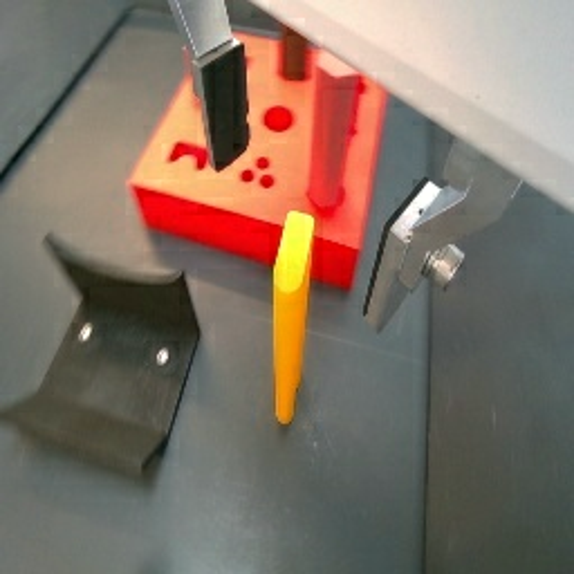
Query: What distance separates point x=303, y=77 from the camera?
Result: ~41.0 cm
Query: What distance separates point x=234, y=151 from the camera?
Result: ~15.6 cm
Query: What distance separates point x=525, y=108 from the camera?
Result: ~6.4 cm
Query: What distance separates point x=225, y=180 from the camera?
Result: ~34.1 cm
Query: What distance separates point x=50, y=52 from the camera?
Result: ~47.2 cm
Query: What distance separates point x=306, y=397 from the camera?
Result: ~30.1 cm
